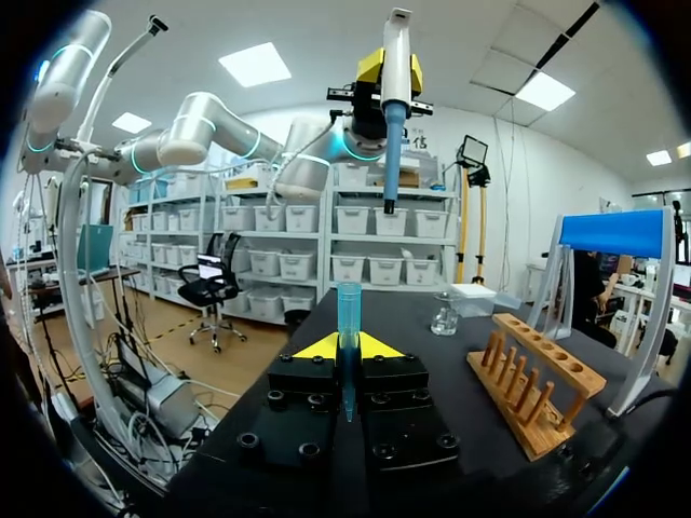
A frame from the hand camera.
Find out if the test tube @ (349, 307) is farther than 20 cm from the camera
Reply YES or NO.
NO.
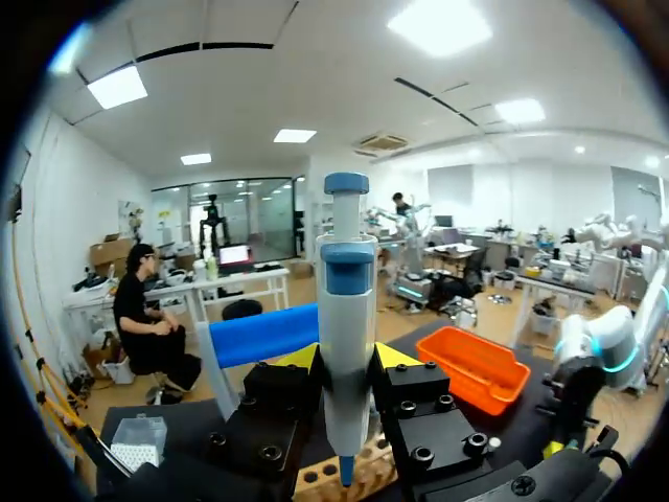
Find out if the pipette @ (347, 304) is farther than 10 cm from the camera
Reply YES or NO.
NO.
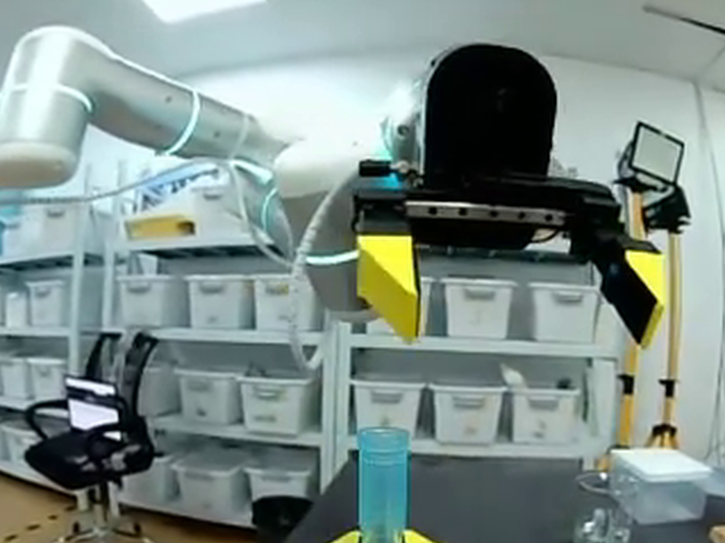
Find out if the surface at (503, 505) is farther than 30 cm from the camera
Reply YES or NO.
YES.
